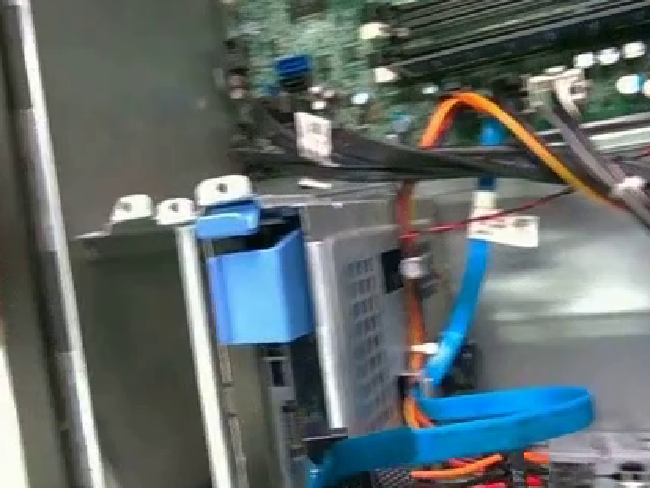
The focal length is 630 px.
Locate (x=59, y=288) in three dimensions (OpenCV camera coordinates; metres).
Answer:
(-0.083, 0.014, 0.193)

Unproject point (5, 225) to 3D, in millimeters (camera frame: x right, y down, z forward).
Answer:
(-99, -6, 192)

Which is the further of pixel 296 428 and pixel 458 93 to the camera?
pixel 458 93

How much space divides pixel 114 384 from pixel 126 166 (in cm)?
8.0

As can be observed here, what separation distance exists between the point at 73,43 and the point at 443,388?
0.646 feet

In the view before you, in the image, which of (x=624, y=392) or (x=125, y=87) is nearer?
(x=125, y=87)

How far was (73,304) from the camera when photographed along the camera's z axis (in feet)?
0.636

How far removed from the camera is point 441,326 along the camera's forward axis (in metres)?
0.263

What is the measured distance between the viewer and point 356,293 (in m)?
0.202

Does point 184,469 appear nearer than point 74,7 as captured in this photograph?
No

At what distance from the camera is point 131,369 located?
23.2 cm

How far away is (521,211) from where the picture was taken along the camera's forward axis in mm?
243

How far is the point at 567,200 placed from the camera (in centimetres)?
28.7

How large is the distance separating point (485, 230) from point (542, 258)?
2.72 inches

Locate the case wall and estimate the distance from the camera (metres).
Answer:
(88,181), 0.211 metres

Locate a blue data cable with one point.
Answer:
[480, 417]

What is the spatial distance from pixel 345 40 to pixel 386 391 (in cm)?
17.5

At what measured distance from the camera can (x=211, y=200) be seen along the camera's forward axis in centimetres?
17.8

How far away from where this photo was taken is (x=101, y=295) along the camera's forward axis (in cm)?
21.7
